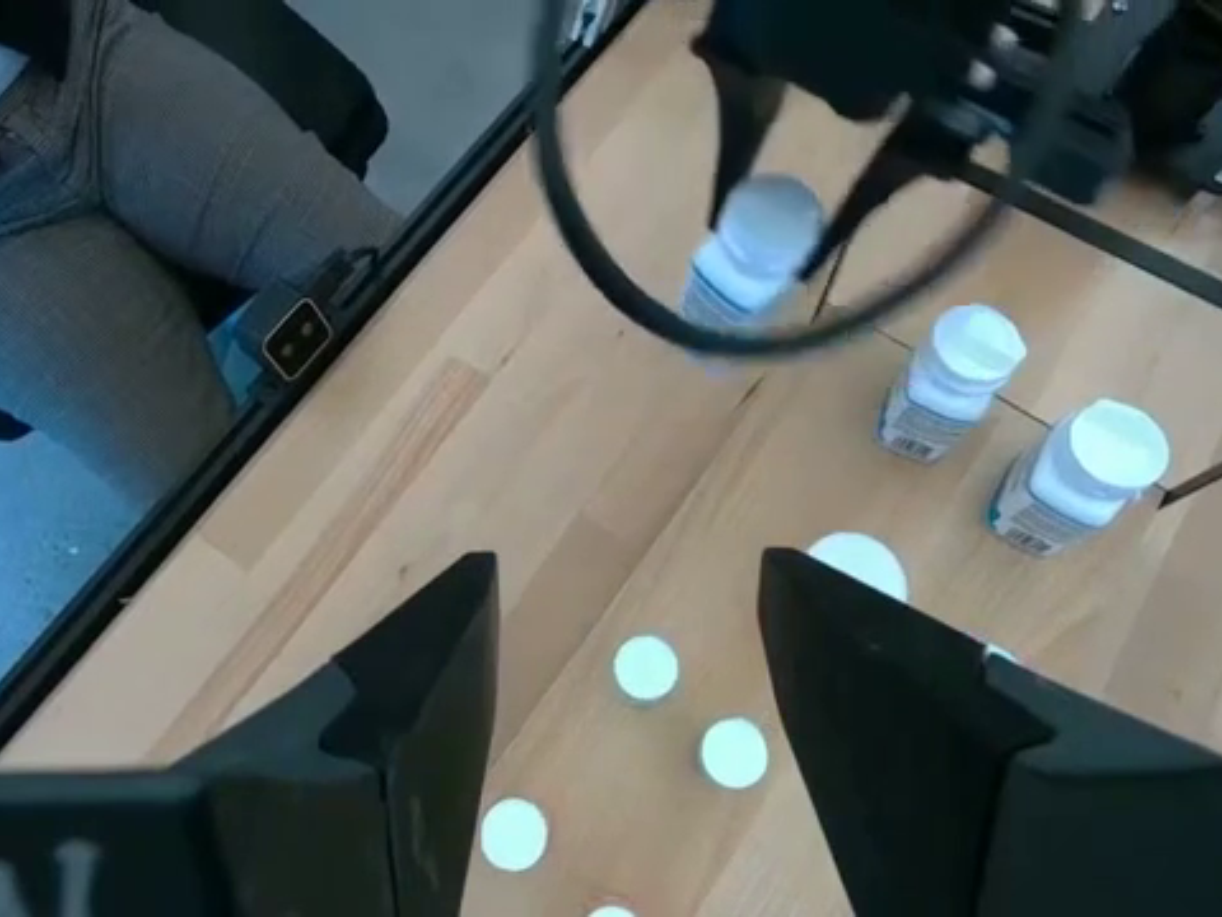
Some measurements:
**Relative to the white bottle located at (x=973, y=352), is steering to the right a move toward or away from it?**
toward

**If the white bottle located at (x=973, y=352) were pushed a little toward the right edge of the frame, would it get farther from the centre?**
yes

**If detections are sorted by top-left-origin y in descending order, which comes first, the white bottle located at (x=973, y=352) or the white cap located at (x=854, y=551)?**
the white cap

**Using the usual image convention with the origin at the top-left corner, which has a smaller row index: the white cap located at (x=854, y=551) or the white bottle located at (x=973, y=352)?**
the white bottle

